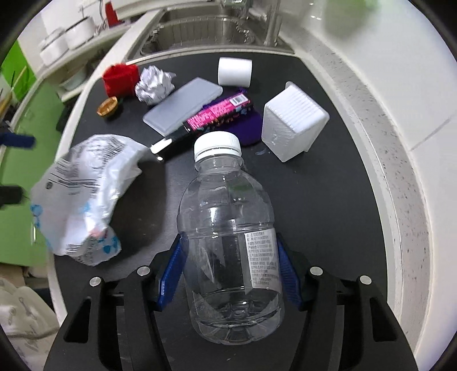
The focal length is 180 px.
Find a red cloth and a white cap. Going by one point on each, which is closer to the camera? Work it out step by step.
Red cloth: at (121, 78), depth ~ 17.5 cm
White cap: at (211, 143), depth ~ 10.5 cm
Compare the depths: 10.5 < 17.5
Closer: white cap
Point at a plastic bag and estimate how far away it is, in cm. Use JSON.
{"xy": [88, 204], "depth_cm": 11.6}
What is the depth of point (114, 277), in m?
0.141
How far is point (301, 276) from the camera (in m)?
0.070
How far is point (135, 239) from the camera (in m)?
0.157
